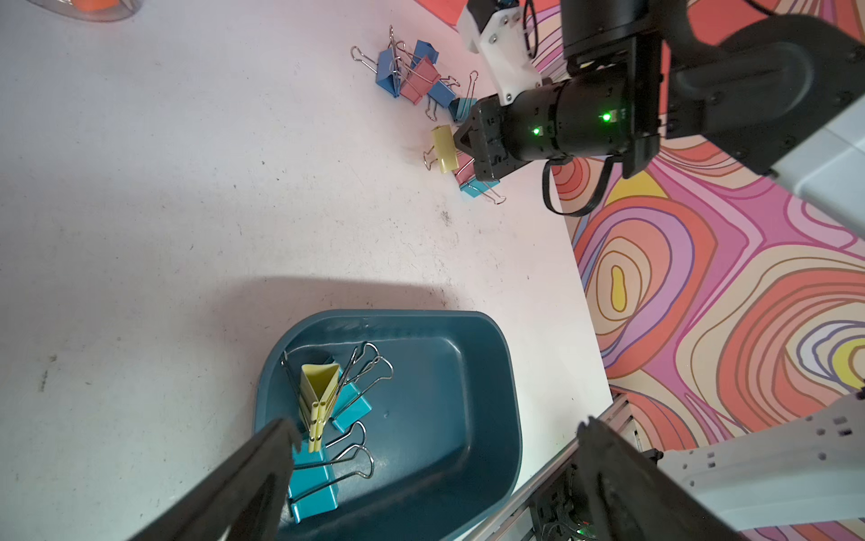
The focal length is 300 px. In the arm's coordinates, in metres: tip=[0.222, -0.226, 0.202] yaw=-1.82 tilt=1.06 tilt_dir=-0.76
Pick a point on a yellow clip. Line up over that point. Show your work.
Yellow clip: pixel (443, 149)
Spot straight below the gripper: (269, 417)
Gap right in the picture ≈ 0.132 m
Gap up in the picture ≈ 0.282 m
Picture right, in the arm's axes = (cos(yaw), sin(yaw)) = (cos(-1.82), sin(-1.82)) = (-0.247, -0.969)
Picture up, in the arm's axes = (-sin(yaw), cos(yaw)) = (0.969, -0.247)
Move = gap right × picture right + gap up × picture up = 0.132 × (-0.247, -0.969) + 0.282 × (0.969, -0.247) = (0.241, -0.198) m
Target = tip + move = (0.222, -0.226) + (0.241, -0.198) = (0.463, -0.424) m
Length of the move = √(0.241² + (-0.198)²) = 0.312 m
Already lined up (within 0.02 m)? 0.312 ≥ 0.02, so no
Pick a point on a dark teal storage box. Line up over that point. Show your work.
Dark teal storage box: pixel (445, 398)
Spot straight below the gripper: (269, 417)
Gap right in the picture ≈ 0.177 m
Gap up in the picture ≈ 0.013 m
Picture right, in the arm's axes = (cos(yaw), sin(yaw)) = (cos(-1.82), sin(-1.82)) = (-0.247, -0.969)
Picture up, in the arm's axes = (-sin(yaw), cos(yaw)) = (0.969, -0.247)
Move = gap right × picture right + gap up × picture up = 0.177 × (-0.247, -0.969) + 0.013 × (0.969, -0.247) = (-0.031, -0.175) m
Target = tip + move = (0.222, -0.226) + (-0.031, -0.175) = (0.191, -0.401) m
Length of the move = √((-0.031)² + (-0.175)²) = 0.178 m
Already lined up (within 0.02 m)? 0.178 ≥ 0.02, so no
